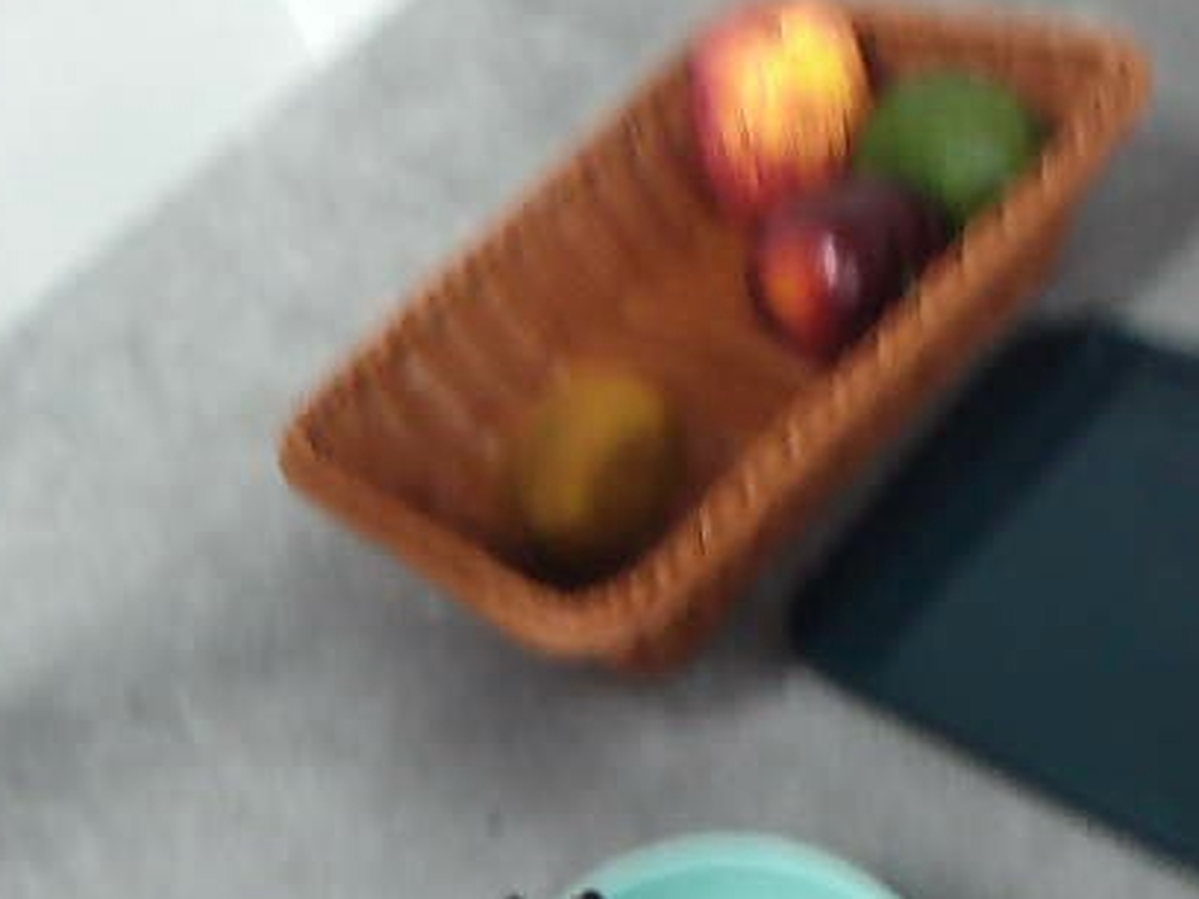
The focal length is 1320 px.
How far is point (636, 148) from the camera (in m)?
0.539
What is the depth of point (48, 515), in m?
0.620
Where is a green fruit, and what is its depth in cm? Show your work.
Position in the image: (950, 136)
Opposite edges: (918, 192), (988, 79)
Size in the image = sqrt((988 - 918)^2 + (192 - 79)^2) = 133 px
Real size ≈ 4.7 cm
Depth = focal length * real size / size in the image = 1320 * 4.7 / 133 = 46.6 cm
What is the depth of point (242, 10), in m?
1.410
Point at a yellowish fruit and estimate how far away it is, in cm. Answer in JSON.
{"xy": [598, 462], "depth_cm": 44.2}
